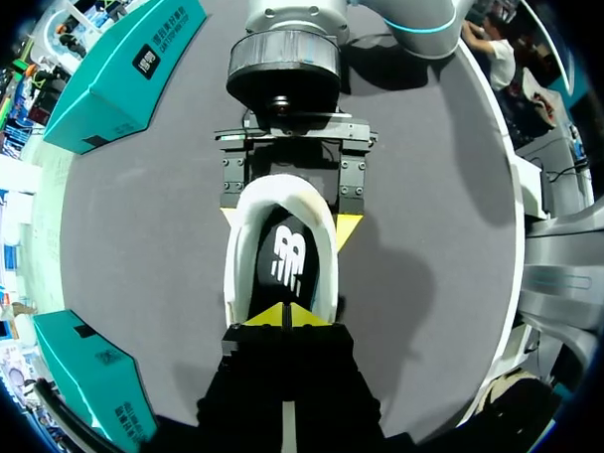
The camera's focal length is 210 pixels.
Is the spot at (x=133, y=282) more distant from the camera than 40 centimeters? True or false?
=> false
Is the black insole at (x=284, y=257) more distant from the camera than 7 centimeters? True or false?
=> true
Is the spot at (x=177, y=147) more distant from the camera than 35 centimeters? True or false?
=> false
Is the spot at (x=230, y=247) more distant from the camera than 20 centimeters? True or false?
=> false
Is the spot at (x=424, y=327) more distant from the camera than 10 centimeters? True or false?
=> true
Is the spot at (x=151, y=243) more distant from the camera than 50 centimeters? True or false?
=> false
